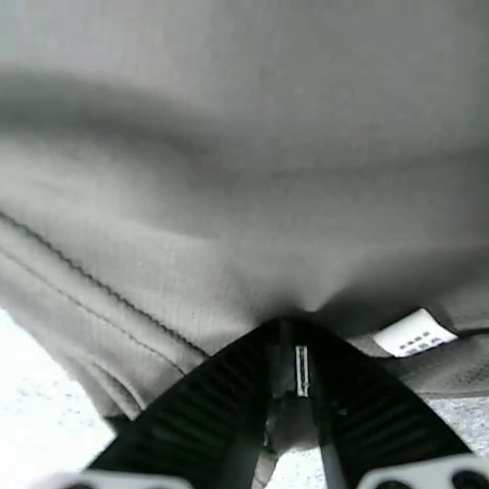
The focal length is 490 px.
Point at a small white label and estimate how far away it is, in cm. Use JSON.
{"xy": [414, 335], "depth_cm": 14.5}
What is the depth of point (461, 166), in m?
0.11
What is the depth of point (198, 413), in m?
0.11
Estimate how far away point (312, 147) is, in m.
0.11
